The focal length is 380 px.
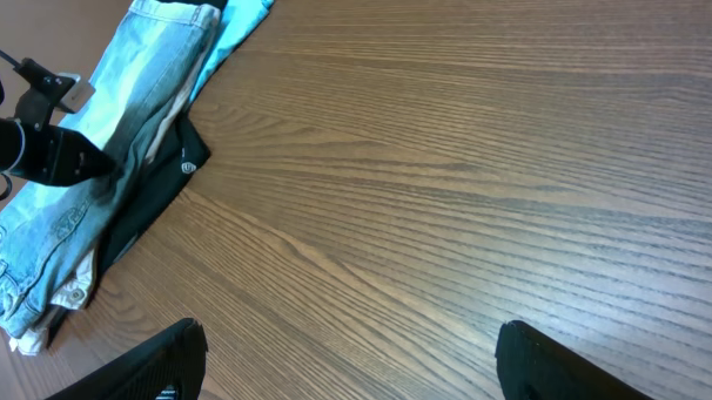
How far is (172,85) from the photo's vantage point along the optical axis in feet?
1.751

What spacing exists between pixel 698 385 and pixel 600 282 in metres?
0.069

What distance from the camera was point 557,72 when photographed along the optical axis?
12.39 inches

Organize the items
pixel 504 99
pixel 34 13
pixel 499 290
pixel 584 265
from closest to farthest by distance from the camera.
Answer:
pixel 584 265
pixel 499 290
pixel 504 99
pixel 34 13

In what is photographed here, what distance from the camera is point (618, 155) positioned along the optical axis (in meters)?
0.274

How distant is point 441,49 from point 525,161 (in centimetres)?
14.9

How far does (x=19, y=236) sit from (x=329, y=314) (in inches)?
19.57

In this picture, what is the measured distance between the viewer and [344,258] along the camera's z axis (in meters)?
0.353

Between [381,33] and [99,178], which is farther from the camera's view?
[99,178]

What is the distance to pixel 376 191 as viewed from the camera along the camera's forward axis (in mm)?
361

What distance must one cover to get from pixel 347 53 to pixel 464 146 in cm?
19.5

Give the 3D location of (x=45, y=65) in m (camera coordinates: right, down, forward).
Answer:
(-0.618, -0.269, 0.741)

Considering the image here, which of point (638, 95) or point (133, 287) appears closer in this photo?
point (638, 95)

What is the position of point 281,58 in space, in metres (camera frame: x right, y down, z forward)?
(-0.098, -0.186, 0.497)

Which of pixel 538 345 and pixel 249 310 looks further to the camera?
pixel 249 310

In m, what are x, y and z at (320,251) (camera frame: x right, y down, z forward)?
(-0.035, 0.050, 0.369)

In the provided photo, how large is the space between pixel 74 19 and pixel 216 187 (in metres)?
0.595

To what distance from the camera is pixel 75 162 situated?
434 mm

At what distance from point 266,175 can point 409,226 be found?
191 mm

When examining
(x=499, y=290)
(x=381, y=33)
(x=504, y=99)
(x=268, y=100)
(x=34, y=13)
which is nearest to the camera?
(x=499, y=290)

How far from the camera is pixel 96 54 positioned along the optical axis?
797 mm

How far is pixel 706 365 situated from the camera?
0.715 ft

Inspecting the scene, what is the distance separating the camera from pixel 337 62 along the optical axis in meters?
0.444
